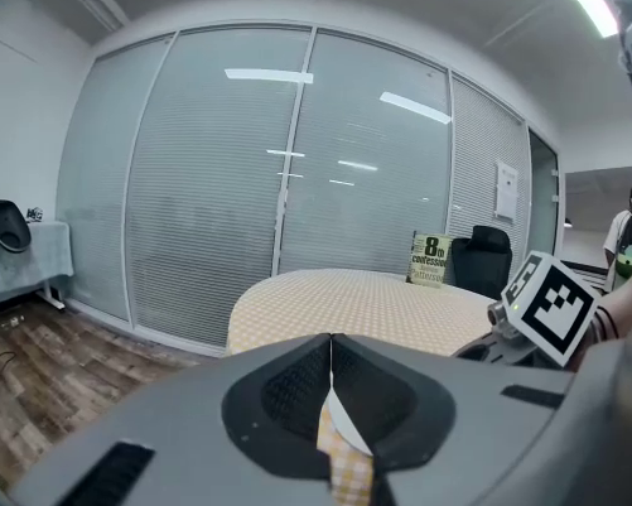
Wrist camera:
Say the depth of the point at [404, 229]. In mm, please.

1122 mm, roughly.

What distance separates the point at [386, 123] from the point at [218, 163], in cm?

Straight line: 105.9 cm.

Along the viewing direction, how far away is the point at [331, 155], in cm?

It's roughly 102.3 cm from the lens.

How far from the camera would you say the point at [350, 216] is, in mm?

Maybe 1086 mm.

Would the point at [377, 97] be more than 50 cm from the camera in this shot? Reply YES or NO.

YES

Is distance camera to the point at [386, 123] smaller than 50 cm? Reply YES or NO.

NO

